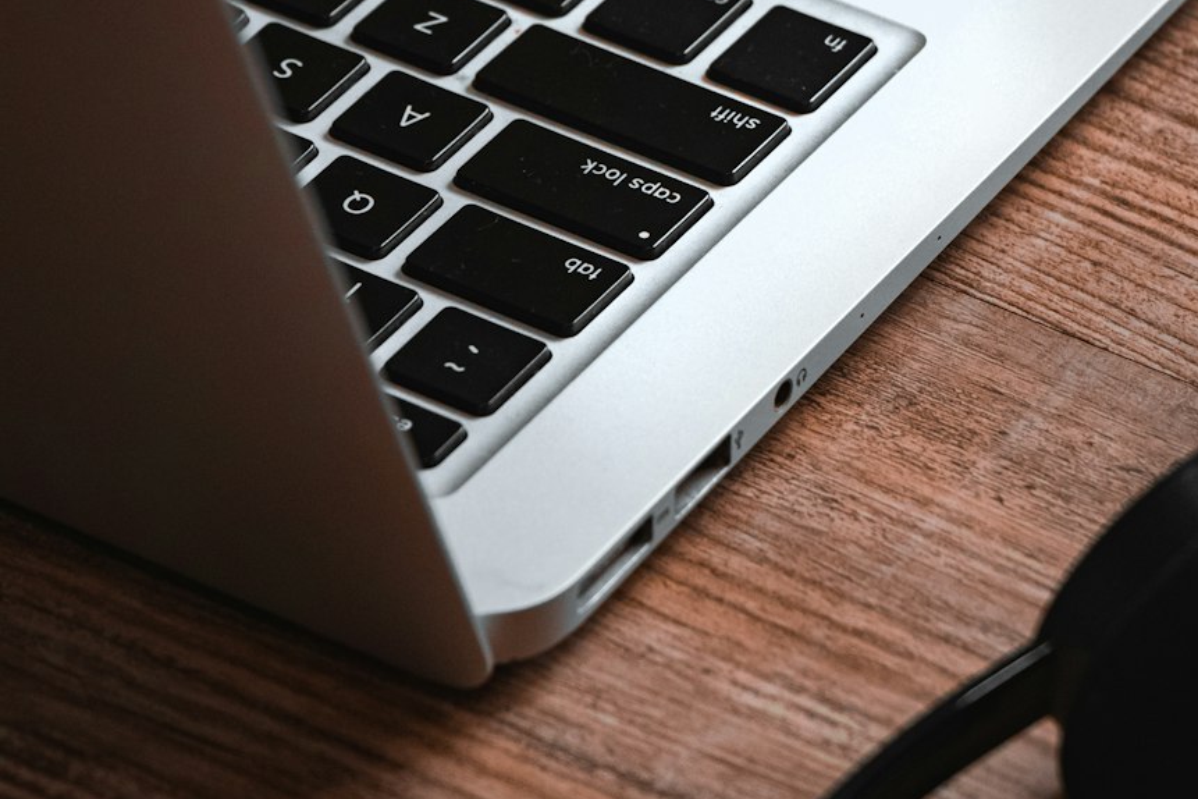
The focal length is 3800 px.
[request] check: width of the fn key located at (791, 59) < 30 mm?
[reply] yes
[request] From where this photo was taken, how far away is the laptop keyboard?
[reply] Roughly 496 mm.
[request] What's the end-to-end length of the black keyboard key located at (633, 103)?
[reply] Approximately 38 mm.
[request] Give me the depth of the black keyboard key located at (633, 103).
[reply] That's 494 mm.
